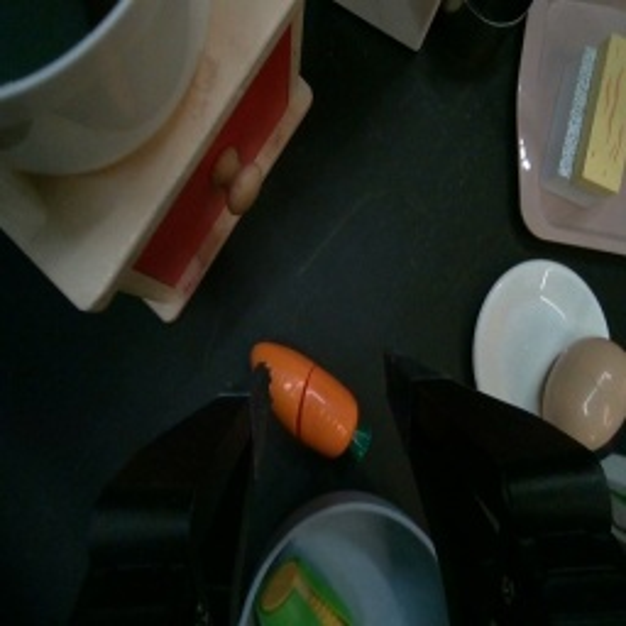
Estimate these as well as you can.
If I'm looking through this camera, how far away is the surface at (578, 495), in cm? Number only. 7.2
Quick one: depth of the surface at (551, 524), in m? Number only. 0.072
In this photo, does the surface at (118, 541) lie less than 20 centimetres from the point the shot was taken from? Yes.
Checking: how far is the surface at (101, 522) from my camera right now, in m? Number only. 0.070
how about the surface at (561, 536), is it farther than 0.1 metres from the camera No.
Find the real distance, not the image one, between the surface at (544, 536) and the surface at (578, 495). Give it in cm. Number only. 0.9
